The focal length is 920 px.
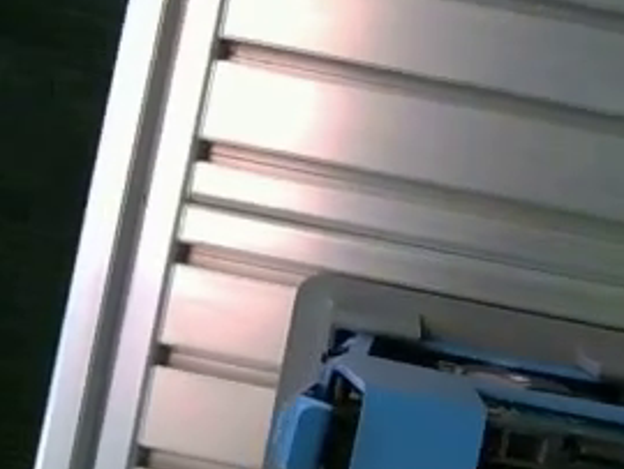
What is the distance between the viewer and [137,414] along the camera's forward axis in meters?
0.36

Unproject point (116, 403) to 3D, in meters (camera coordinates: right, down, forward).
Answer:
(-0.074, 0.064, 0.358)

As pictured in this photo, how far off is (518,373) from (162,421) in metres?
0.14

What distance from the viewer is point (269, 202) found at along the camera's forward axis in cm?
35.3

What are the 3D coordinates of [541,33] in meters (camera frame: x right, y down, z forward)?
(0.088, -0.077, 0.342)

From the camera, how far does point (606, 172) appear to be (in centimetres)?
33.9

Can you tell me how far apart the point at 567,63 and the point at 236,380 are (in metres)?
0.17

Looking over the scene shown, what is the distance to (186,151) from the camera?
0.36 metres

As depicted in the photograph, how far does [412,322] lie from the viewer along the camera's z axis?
1.095 feet

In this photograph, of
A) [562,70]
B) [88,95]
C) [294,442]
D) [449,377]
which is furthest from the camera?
[88,95]

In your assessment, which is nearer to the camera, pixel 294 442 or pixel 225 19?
pixel 294 442

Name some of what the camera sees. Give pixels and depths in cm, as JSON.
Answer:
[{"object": "disk", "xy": [567, 451], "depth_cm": 19.0}]

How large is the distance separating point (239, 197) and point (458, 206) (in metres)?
0.08

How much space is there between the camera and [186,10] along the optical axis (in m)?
0.36

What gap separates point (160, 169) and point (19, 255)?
2.949ft

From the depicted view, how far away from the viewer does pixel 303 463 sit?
0.19 meters

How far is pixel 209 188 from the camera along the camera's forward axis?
0.35m

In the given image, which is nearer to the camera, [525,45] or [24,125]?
[525,45]
